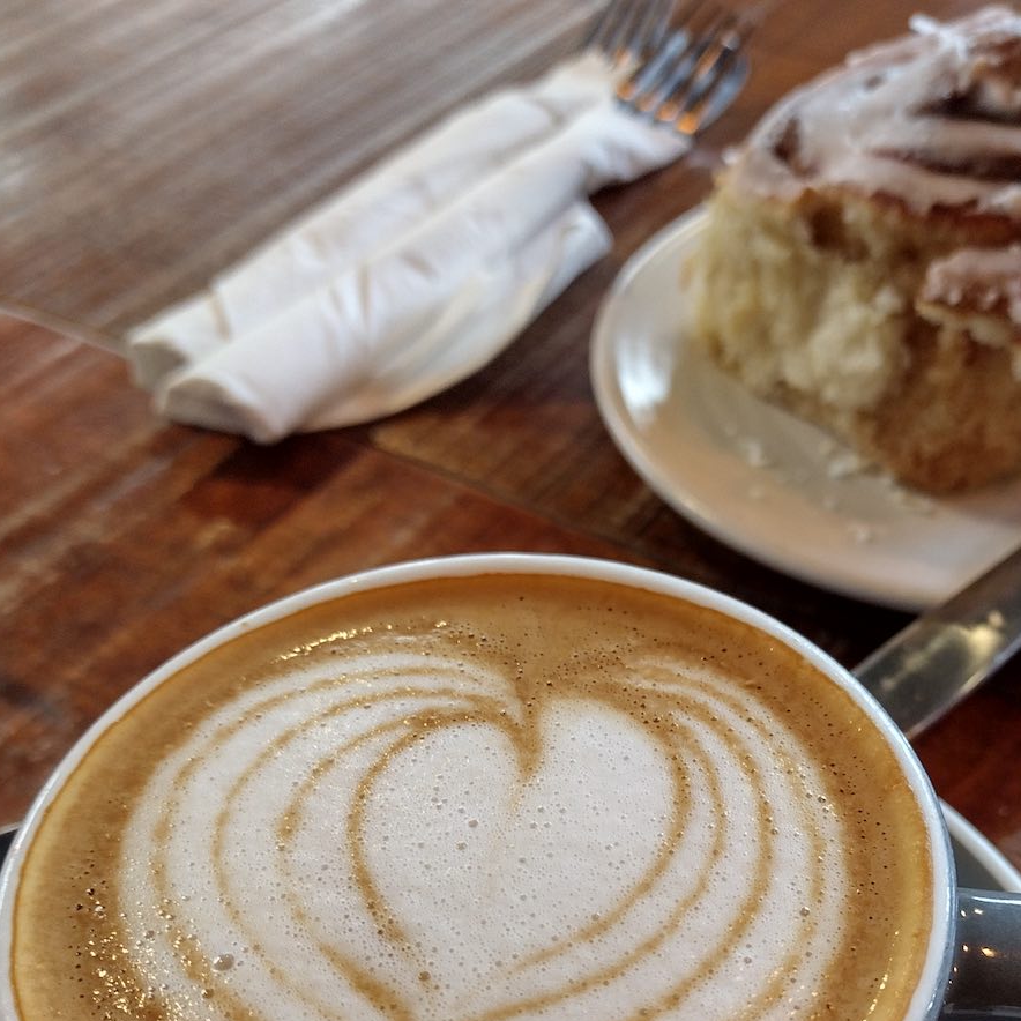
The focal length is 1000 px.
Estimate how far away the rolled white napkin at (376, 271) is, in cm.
23.8
